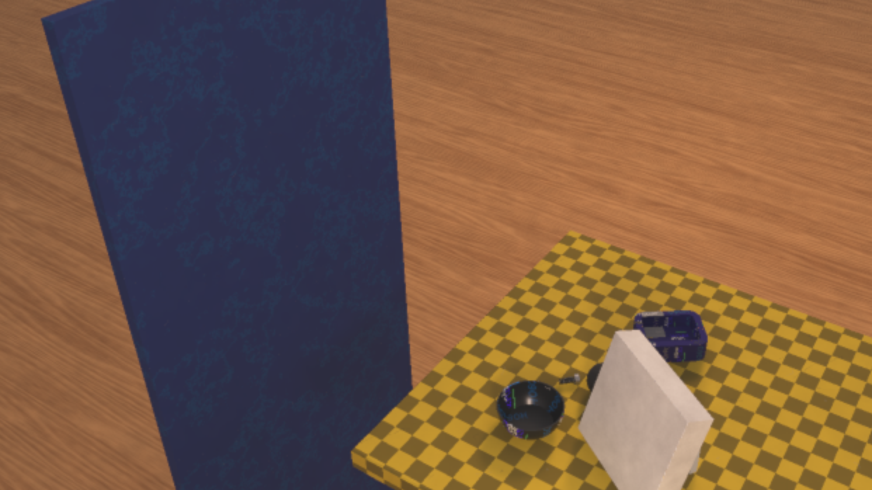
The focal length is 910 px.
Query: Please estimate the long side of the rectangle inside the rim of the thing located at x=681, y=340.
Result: 7 cm.
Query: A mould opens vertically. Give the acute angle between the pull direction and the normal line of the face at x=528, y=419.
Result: 0°.
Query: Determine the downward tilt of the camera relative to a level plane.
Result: 36°.
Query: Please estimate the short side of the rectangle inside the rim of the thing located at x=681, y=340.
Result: 5 cm.
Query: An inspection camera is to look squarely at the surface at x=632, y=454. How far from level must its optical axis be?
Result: 16°.
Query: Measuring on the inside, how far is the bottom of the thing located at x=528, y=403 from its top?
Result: 3 cm.
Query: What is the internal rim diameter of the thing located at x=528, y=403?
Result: 8 cm.
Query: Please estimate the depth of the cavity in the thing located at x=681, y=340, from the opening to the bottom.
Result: 2 cm.
